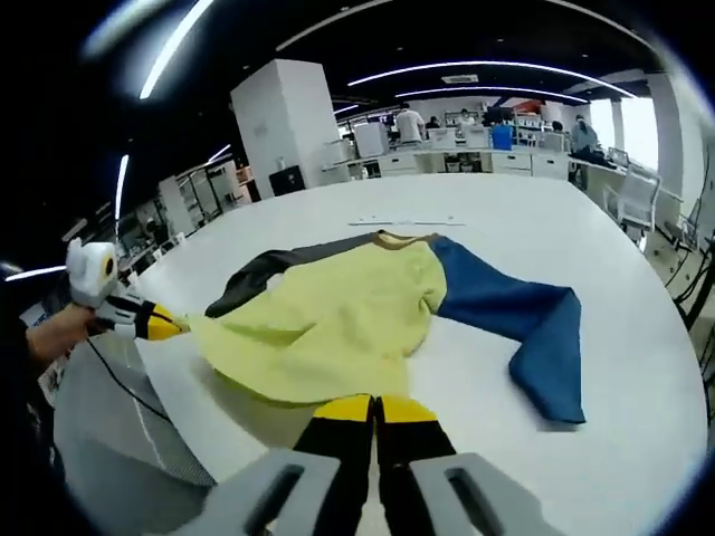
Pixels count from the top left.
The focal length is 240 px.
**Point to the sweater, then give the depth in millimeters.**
x=335, y=318, 266 mm

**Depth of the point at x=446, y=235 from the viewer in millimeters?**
443

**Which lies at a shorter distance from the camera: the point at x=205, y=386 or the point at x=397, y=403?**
point at x=397, y=403

